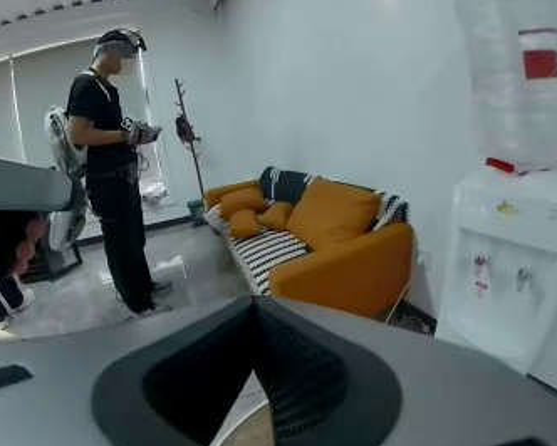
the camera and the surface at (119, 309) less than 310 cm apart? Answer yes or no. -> Yes.
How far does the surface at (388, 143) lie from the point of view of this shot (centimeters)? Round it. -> 106 cm.
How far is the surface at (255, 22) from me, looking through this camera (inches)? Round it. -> 68 in.
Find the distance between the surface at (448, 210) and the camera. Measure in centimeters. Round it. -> 90 cm.
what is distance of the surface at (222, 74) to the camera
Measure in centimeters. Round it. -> 263 cm.
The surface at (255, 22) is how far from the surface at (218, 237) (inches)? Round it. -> 84 in.
